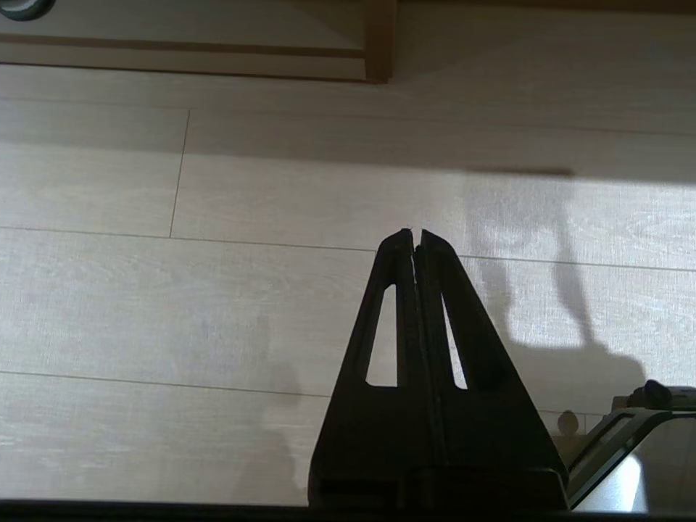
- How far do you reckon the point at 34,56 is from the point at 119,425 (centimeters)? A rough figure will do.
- 54 cm
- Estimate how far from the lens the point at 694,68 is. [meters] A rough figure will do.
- 0.66 m
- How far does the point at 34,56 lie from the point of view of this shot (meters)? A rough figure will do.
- 0.71 m
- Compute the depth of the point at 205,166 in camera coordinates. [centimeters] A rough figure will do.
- 69 cm
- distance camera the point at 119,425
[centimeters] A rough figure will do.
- 63 cm
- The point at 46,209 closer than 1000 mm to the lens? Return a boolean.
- true
